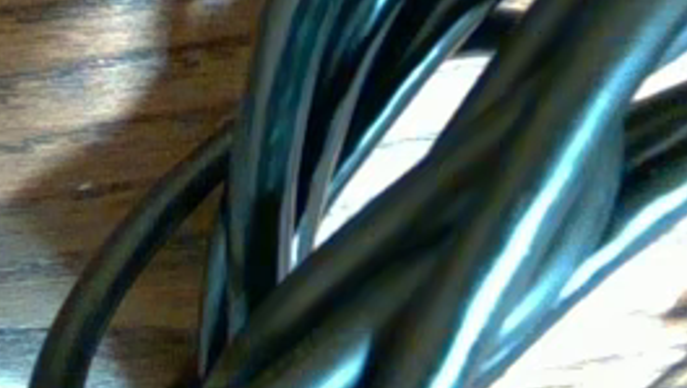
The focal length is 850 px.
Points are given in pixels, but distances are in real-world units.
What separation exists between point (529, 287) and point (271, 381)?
0.018m

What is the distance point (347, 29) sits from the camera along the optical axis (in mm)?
67

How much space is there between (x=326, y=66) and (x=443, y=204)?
0.018 meters

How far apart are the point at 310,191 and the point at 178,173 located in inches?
0.53

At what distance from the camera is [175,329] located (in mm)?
89

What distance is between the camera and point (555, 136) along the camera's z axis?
52mm

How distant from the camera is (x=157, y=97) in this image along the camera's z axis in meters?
0.074

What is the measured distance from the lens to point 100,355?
0.087 m

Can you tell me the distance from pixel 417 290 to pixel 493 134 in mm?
11

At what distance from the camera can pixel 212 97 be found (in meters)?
0.076

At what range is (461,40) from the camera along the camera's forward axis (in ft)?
0.236

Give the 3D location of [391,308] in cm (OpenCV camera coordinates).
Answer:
(0.3, 0.7, 5.5)

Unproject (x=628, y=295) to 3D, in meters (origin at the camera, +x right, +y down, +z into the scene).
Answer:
(0.035, 0.013, 0.112)

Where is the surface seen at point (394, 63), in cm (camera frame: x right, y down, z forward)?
(0.4, -1.1, 7.0)

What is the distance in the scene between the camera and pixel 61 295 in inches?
3.22

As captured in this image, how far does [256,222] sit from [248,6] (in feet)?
0.062

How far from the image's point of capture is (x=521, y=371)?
0.113m
